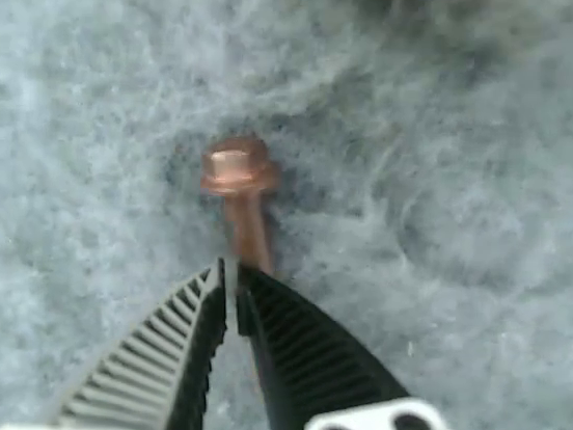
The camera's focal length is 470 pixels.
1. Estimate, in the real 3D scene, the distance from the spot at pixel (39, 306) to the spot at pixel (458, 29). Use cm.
About 12.8 cm.
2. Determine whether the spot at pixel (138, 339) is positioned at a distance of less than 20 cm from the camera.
Yes.
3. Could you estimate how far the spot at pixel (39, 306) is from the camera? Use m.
About 0.121 m.
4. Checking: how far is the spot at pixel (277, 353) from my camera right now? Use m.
About 0.096 m.
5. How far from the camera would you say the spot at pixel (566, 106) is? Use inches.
About 5.1 in.
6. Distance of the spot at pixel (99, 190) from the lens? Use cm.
About 11.5 cm.
